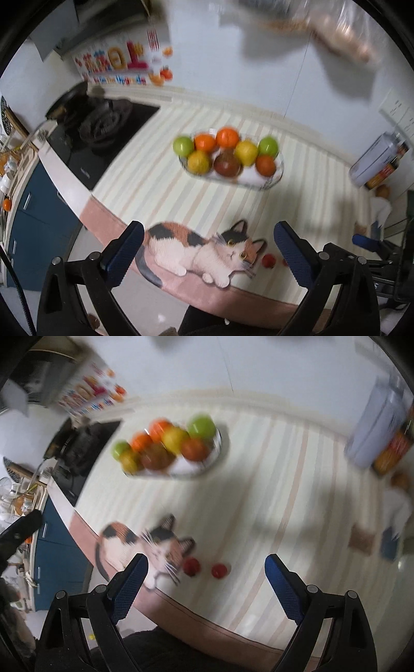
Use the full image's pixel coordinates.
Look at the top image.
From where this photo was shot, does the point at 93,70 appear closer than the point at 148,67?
No

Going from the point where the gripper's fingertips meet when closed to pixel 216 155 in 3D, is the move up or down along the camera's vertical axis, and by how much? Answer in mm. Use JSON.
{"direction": "up", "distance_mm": 90}

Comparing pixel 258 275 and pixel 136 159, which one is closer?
pixel 258 275

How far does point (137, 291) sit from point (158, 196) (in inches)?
39.26

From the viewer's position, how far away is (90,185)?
1.314 feet

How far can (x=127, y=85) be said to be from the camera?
61.5 centimetres

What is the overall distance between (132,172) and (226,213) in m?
0.283

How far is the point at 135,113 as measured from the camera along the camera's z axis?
546 mm

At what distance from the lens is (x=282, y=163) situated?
0.414 metres

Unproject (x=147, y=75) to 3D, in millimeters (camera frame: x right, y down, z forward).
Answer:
(-250, -412, 523)

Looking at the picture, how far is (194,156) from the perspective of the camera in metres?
0.361

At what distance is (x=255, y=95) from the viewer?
428mm

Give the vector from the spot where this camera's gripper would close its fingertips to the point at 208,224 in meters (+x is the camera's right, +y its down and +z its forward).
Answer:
(0.002, 0.075, 0.218)

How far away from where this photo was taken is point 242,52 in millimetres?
320

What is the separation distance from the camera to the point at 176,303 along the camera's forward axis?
2.676ft

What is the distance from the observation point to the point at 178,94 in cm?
54.4

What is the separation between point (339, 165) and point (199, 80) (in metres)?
0.564

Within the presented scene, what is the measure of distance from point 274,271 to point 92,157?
64.6 cm

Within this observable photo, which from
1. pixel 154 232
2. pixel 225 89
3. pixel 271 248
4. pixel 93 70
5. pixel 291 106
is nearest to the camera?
pixel 271 248

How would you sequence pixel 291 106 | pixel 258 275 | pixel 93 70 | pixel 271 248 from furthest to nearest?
pixel 93 70 → pixel 291 106 → pixel 271 248 → pixel 258 275

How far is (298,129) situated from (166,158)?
1.379ft

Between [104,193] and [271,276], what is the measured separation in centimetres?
48.5

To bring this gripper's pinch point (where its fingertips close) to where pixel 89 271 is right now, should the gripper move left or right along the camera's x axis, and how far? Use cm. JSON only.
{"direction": "left", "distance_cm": 5.6}

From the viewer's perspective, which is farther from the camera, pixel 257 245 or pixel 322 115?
pixel 322 115

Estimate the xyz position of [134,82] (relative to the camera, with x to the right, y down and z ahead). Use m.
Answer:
(-0.341, -0.431, 0.584)

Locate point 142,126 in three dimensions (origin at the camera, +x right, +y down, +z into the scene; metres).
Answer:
(-0.229, -0.169, 0.506)

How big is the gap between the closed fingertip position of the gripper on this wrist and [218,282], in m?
0.246
